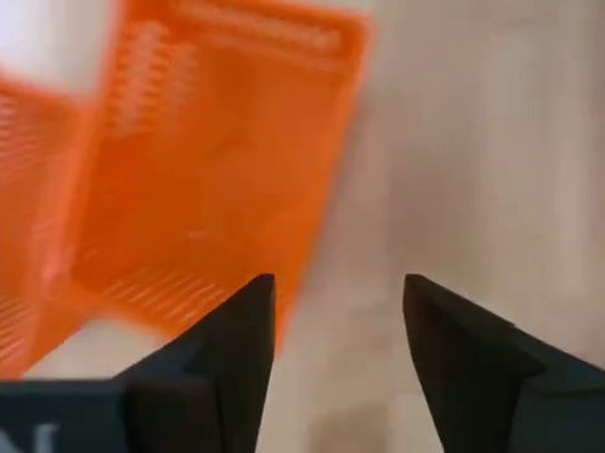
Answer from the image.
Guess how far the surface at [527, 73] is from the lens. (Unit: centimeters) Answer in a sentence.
The surface at [527, 73] is at a depth of 18.9 centimeters.
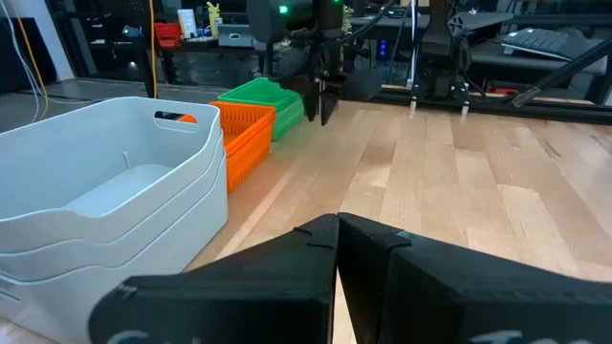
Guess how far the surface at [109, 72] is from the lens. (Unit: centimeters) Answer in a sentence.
The surface at [109, 72] is at a depth of 297.0 centimeters.
